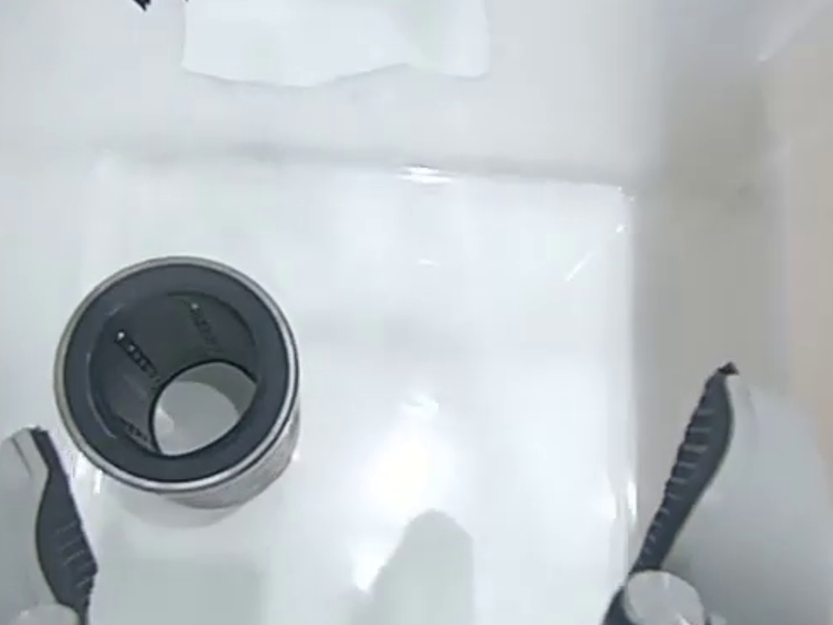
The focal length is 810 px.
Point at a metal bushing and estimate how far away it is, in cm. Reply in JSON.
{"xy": [182, 359], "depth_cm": 20.6}
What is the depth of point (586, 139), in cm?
24.0
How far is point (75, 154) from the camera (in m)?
0.247
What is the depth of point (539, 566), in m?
0.243
